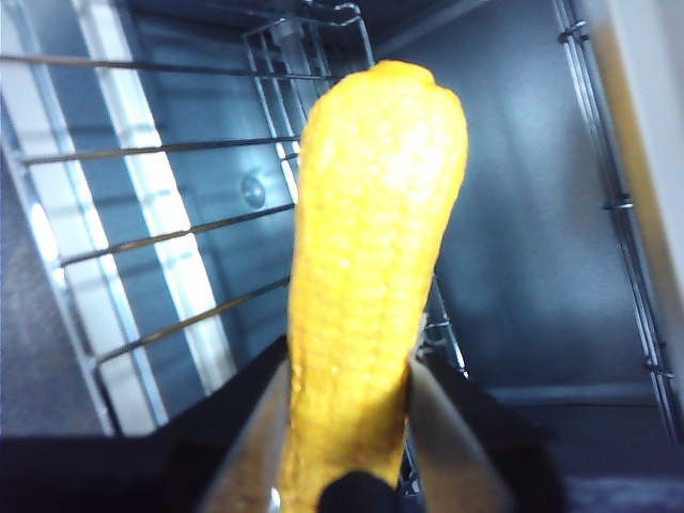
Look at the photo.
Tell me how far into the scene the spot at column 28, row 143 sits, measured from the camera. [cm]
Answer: 16.3
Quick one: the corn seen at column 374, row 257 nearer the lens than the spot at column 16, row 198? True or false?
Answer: True
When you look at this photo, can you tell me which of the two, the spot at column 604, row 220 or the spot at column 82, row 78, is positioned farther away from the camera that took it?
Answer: spot at column 604, row 220
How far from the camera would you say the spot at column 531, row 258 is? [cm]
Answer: 28.3
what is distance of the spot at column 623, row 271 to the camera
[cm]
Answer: 26.2
